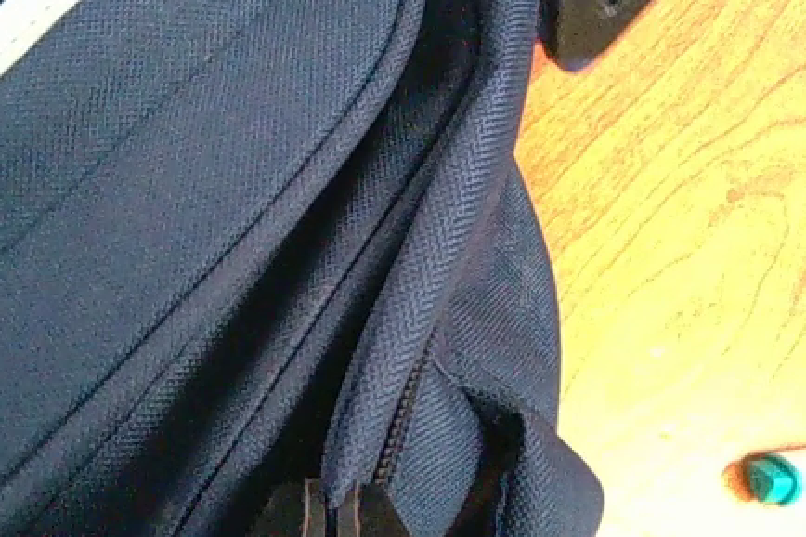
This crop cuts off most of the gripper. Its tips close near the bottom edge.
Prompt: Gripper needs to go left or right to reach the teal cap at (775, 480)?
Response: It's right for the teal cap at (775, 480).

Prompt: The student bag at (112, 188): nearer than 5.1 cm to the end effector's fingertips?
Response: no

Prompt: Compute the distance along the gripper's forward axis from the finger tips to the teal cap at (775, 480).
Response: About 6.4 cm, forward only.

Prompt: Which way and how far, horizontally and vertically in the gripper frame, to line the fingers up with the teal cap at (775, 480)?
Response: To line the gripper up with the teal cap at (775, 480) in its own frame, it should move 10.6 cm to the right and 4.7 cm down.

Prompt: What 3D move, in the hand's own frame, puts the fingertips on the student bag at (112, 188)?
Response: The gripper should go 3.7 cm to the left, 3.3 cm up and 4.2 cm forward.

